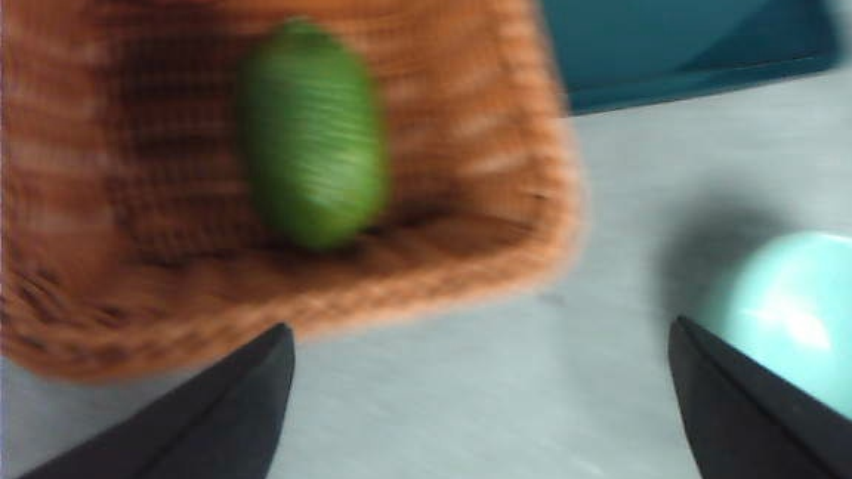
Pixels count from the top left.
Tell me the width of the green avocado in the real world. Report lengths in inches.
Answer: The green avocado: about 2.0 inches.
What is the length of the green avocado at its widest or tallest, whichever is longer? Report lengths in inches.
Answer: Approximately 3.4 inches.
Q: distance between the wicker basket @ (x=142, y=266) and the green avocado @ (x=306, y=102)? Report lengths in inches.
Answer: approx 3.4 inches
